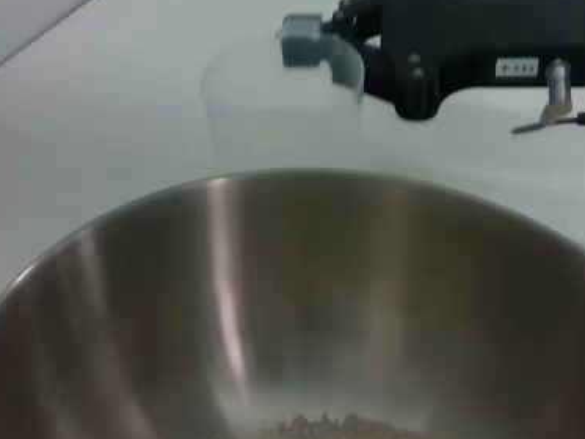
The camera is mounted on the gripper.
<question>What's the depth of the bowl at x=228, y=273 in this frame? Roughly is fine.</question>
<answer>38 centimeters</answer>
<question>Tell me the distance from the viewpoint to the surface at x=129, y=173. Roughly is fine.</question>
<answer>51 centimeters</answer>
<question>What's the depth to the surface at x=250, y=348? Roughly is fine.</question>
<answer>38 centimeters</answer>
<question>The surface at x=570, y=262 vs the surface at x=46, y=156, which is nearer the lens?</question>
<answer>the surface at x=570, y=262</answer>
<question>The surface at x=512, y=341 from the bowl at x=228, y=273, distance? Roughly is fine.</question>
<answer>11 centimeters</answer>
